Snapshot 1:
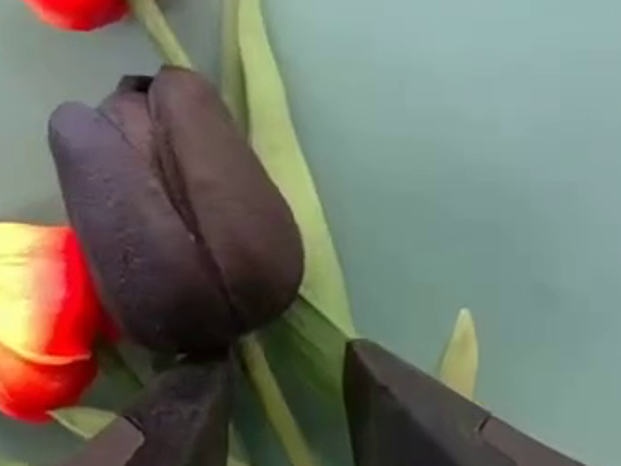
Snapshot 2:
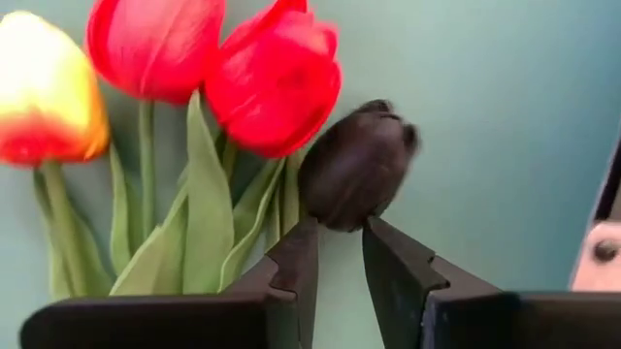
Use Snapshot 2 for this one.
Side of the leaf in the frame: left.
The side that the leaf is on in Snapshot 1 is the right.
